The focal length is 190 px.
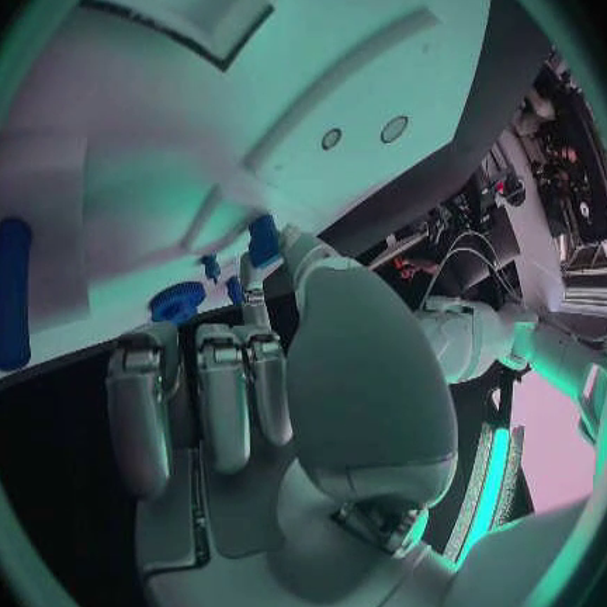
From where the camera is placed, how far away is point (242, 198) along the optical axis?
106 mm

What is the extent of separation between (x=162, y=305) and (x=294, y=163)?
0.518ft

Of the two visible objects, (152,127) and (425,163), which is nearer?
(152,127)

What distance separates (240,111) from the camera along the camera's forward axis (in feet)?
0.201

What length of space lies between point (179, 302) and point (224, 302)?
0.141 metres

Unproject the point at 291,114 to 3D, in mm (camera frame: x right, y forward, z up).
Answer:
(-5, 72, 71)

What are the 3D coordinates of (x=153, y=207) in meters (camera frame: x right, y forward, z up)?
(-0.076, 0.074, 0.040)

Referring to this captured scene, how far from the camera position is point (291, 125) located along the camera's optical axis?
0.075m

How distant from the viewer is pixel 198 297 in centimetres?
18.5

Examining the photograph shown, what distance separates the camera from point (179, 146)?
0.058 m

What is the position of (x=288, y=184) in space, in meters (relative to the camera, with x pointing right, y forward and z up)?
(-0.009, 0.115, 0.062)

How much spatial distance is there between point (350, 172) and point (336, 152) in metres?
0.034

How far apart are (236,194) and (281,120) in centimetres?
4.3

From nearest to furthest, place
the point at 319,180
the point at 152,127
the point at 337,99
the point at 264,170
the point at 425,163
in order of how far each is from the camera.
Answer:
1. the point at 152,127
2. the point at 337,99
3. the point at 264,170
4. the point at 319,180
5. the point at 425,163

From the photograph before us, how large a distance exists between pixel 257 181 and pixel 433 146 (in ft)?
0.590

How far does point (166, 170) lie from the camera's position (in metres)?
0.063

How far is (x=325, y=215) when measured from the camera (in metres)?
0.191

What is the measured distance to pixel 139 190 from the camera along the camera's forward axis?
6.1 centimetres

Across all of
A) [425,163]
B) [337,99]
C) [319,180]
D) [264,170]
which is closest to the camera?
[337,99]

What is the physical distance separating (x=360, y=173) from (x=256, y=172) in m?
0.094

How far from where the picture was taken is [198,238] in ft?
0.364

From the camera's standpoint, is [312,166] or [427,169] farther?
[427,169]

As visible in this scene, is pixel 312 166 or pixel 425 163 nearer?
pixel 312 166
